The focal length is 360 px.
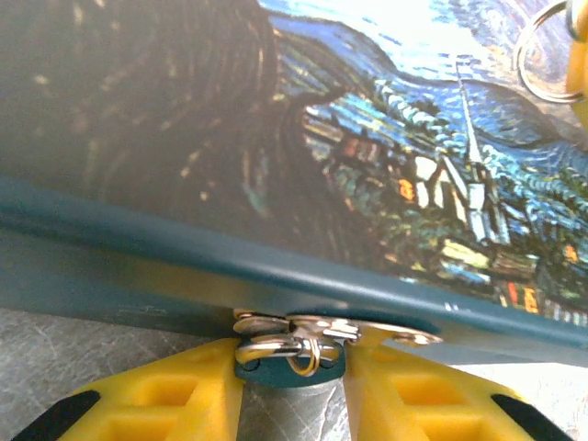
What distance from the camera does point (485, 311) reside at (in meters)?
0.06

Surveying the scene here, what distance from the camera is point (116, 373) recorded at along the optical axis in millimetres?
87

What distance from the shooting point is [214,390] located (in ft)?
0.21

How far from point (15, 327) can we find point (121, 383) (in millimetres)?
34

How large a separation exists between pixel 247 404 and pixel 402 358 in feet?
0.15

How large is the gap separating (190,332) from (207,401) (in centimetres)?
3.3

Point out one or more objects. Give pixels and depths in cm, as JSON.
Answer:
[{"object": "greyish metal shackle", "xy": [315, 350], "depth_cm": 7.7}]

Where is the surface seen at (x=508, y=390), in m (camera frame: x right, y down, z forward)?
(0.040, 0.031, 0.065)

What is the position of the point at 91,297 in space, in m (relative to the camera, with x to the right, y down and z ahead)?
(-0.038, 0.015, 0.069)

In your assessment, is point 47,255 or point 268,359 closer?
point 47,255

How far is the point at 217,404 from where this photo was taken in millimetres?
65

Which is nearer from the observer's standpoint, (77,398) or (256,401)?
(77,398)

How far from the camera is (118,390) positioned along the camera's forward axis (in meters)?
0.07

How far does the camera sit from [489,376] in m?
0.14

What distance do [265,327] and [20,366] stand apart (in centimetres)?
5.5

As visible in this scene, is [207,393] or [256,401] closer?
[207,393]

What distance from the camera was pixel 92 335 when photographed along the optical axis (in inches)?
3.44

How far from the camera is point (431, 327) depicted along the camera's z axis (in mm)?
67
